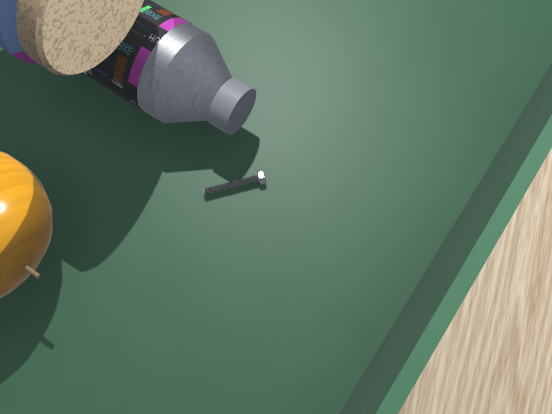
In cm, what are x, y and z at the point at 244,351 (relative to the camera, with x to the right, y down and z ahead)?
(-1.7, 7.9, 34.3)

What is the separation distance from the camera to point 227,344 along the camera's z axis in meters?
0.344

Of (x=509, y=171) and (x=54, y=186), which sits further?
(x=54, y=186)

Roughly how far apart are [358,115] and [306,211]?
7.2 centimetres

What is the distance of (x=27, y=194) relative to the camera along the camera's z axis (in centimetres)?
31.2

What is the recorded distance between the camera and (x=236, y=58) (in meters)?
0.405

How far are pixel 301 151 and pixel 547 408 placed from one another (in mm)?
197

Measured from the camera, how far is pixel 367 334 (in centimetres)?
34.4

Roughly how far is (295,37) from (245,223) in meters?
0.132

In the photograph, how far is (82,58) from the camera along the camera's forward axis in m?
0.315

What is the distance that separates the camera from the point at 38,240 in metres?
0.320

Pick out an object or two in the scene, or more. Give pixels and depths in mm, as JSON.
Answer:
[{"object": "bottle", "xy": [174, 72], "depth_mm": 340}]

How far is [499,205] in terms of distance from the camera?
0.629ft

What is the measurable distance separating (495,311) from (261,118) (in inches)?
7.03

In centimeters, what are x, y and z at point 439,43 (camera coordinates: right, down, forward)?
(10.6, -10.6, 40.5)

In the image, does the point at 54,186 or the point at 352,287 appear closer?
the point at 352,287

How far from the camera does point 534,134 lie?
8.62 inches

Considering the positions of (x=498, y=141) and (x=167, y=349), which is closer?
(x=167, y=349)
